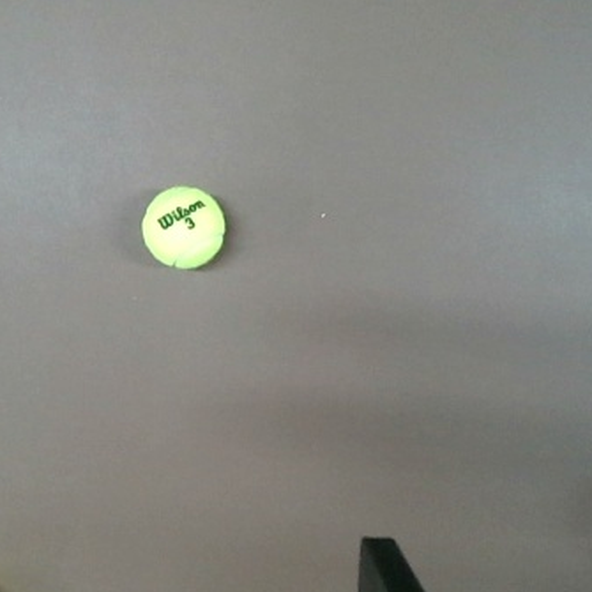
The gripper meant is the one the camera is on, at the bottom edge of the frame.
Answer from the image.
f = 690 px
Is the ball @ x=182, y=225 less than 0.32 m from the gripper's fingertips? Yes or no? no
